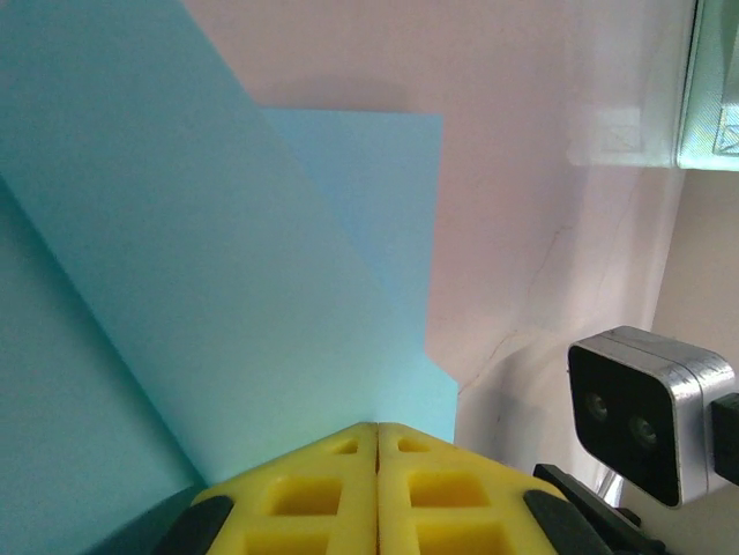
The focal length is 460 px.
Operator: What's the depth of the spot at x=694, y=405 in this frame?
Robot: 12.1 cm
Operator: Please tell me the depth of the spot at x=256, y=75 as seen from the camera.
Robot: 6.4 cm
Operator: Work out how far the spot at x=338, y=198 is from the camera's viewpoint.
Robot: 8.1 cm
Operator: Work out how far the spot at x=338, y=198 is from the spot at x=256, y=75.
Robot: 2.4 cm
Operator: What's the distance to the spot at x=321, y=465 from the camera position?
Robot: 7.3 cm
